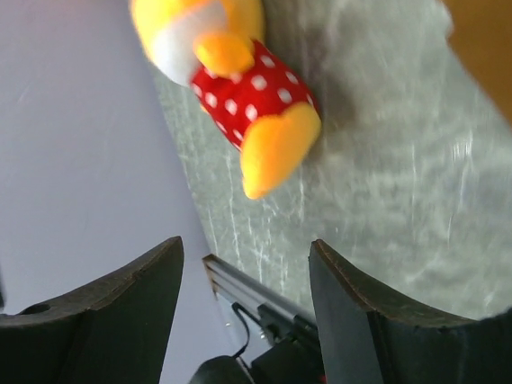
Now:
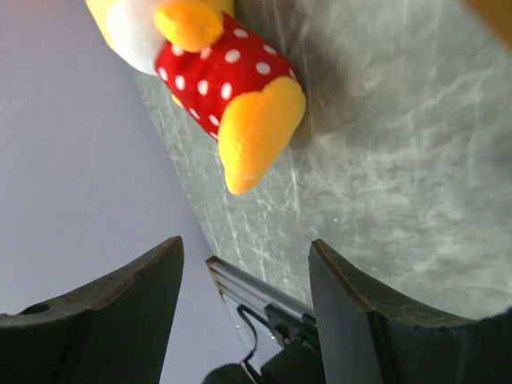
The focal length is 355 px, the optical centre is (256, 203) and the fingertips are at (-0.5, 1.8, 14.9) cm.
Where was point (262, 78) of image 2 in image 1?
[283, 104]
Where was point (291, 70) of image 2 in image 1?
[309, 97]
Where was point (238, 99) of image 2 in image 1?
[262, 121]
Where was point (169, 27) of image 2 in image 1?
[207, 57]
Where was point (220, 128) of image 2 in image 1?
[244, 143]
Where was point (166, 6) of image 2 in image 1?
[206, 40]
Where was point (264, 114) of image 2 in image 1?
[282, 136]
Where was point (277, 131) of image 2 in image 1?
[293, 150]
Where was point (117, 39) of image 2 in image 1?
[159, 56]
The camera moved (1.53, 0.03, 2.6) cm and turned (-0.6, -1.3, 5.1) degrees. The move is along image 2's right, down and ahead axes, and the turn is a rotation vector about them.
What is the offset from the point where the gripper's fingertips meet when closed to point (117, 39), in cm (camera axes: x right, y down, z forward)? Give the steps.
Same point in image 1: (159, 56)
Lens distortion: small
With the camera's turn undone = (159, 56) rotated by (0.6, 1.3, -5.1) degrees = (154, 61)
Disparity in x = 154 - 117 = 37 px
Pixels from centre = 154 - 256 = -102 px
Depth = (focal length · move right - pixels from centre · move ahead) / disparity = (355 · 1.53 - (-102) · 2.6) / 37 = (543.15 - (-265.2)) / 37 = 808.35 / 37 = 21.8 cm
Right of the camera ≈ -8.7 cm
Down from the camera ≈ -10.3 cm
Offset = (right, down, depth) - fingertips = (-8.7, -10.3, 21.8) - (-0.5, 1.8, 14.9) = (-8.2, -12.1, 6.9) cm
Between the fingers? no
